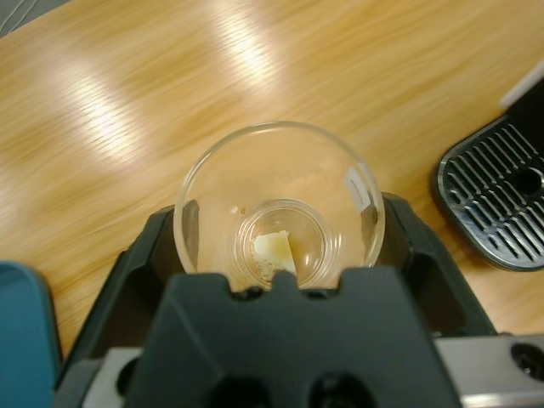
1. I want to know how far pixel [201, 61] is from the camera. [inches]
About 8.1 in from the camera.
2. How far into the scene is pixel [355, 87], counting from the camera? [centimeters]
Roughly 19.5 cm from the viewpoint.
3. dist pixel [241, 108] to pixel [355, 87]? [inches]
My estimate is 3.5 in.
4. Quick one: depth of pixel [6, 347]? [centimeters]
It's about 15.1 cm away.
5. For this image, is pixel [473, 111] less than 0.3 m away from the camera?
Yes
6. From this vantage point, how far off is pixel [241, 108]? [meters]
Close to 0.194 m.
